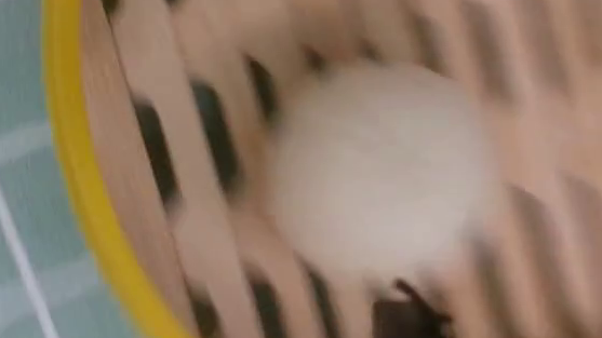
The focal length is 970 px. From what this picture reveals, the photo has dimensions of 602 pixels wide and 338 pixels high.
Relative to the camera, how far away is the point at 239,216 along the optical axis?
0.223m

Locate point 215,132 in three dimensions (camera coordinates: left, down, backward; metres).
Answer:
(0.020, -0.009, -0.232)

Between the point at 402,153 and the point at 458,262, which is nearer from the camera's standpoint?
the point at 402,153

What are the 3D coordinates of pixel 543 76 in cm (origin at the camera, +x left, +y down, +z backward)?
(-6.1, -2.4, -25.1)

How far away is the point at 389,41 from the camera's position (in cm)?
24.3

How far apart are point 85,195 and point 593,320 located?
13.2 centimetres

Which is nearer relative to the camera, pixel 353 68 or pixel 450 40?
pixel 353 68

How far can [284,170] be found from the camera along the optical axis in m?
0.213

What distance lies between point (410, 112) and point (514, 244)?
0.057m

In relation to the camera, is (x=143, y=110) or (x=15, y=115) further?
(x=15, y=115)

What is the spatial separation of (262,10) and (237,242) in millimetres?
57

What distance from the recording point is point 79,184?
19.2 cm

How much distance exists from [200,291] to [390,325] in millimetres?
119

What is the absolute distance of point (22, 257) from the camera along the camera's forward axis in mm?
255

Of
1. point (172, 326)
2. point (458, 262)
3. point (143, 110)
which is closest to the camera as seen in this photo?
point (172, 326)

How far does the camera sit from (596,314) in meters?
0.249

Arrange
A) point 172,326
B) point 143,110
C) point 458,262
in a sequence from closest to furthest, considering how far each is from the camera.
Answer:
point 172,326 → point 143,110 → point 458,262

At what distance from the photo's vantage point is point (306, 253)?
0.718 ft

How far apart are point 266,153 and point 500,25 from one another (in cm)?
7.4

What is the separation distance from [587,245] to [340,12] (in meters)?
0.085

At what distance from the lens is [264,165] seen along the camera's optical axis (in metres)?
0.219

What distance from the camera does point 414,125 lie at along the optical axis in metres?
0.211

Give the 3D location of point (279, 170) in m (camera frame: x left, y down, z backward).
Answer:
(0.005, 0.000, -0.214)
